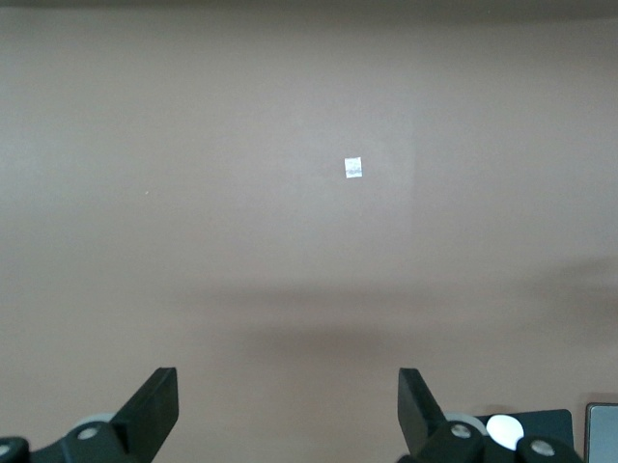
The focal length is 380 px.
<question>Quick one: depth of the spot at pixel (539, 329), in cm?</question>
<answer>57.1</answer>
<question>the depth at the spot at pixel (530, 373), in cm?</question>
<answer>57.6</answer>
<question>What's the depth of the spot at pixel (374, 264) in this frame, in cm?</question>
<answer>57.6</answer>
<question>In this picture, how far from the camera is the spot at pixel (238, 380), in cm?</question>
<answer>60.1</answer>
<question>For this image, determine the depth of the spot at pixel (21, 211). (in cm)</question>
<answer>59.9</answer>
